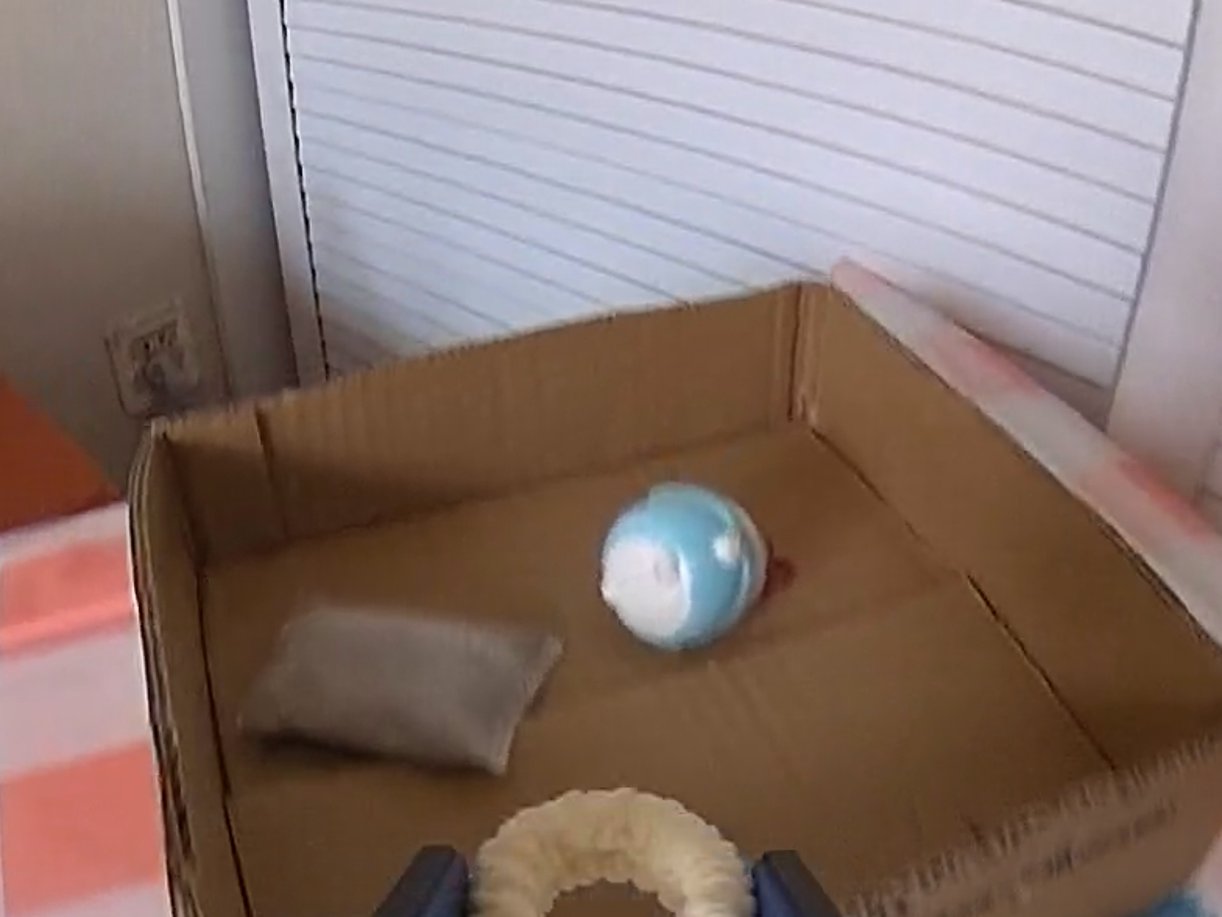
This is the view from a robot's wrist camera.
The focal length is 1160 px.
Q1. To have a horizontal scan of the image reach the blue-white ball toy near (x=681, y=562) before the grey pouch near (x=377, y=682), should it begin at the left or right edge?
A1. Right

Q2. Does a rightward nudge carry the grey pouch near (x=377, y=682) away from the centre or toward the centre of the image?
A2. Toward the centre

